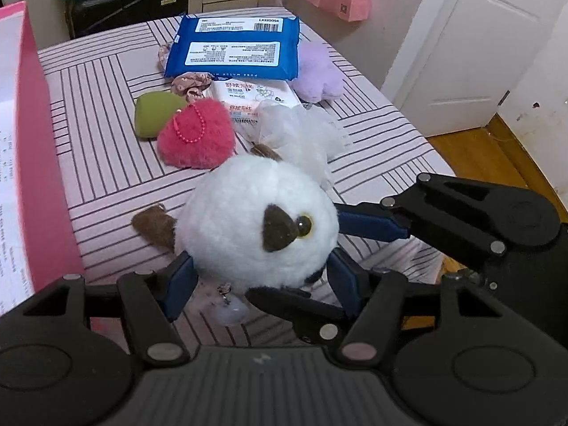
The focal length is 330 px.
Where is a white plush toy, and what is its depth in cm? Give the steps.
Pixel: (257, 224)
Opposite edges: (195, 266), (322, 189)
Apparent span = sqrt((322 - 195)^2 + (266 - 189)^2) = 149 px
Real span ≈ 6.4 cm
Distance = focal length * real span / apparent span = 330 * 6.4 / 149 = 14.2 cm
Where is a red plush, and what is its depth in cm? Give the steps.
Pixel: (198, 138)
Opposite edges: (157, 146), (232, 127)
Apparent span = sqrt((232 - 157)^2 + (146 - 127)^2) = 77 px
Real span ≈ 6.3 cm
Distance = focal length * real span / apparent span = 330 * 6.3 / 77 = 27.0 cm
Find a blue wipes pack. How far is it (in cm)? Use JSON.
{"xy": [240, 46], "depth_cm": 30.6}
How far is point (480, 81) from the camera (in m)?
1.111
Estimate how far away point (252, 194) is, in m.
0.133
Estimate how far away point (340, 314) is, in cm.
12.1
